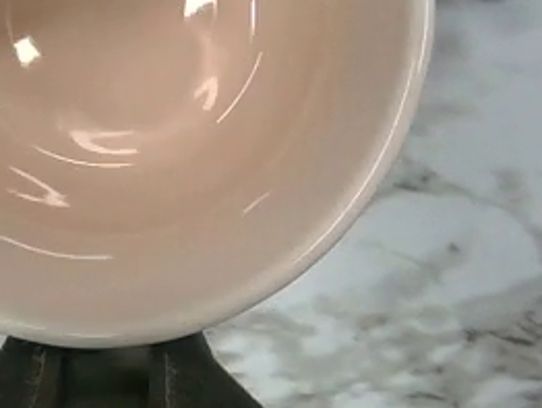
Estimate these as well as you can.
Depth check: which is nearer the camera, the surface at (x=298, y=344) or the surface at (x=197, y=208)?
the surface at (x=197, y=208)
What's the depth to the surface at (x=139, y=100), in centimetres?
approx. 14.0 cm
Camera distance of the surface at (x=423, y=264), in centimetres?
approx. 34.5 cm
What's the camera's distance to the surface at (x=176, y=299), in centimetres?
approx. 11.4 cm
